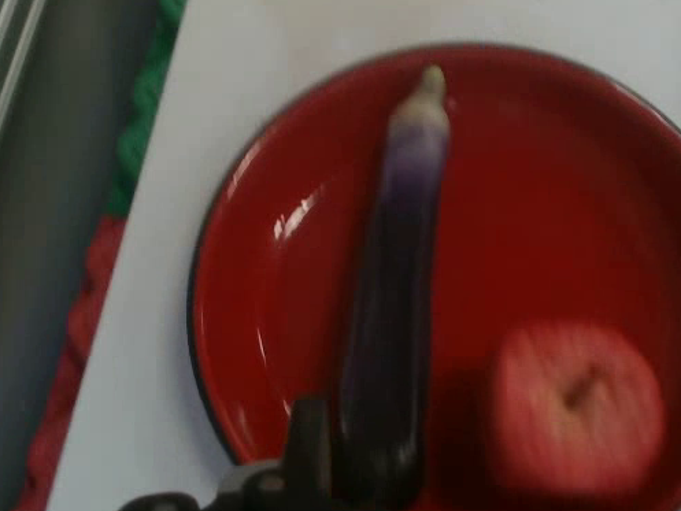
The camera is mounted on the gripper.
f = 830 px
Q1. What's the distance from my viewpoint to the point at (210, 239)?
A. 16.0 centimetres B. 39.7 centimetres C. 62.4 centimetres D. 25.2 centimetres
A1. B.

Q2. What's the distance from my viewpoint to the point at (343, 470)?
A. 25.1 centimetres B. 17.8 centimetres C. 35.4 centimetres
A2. C.

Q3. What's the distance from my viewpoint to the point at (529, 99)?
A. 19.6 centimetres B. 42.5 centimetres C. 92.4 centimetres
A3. B.

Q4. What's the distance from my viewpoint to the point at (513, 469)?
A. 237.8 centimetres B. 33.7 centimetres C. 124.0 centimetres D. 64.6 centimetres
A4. B.

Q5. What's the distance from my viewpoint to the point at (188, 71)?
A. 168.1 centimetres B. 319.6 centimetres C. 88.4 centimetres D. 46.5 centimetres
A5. D.

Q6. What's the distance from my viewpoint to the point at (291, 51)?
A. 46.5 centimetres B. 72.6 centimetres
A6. A.

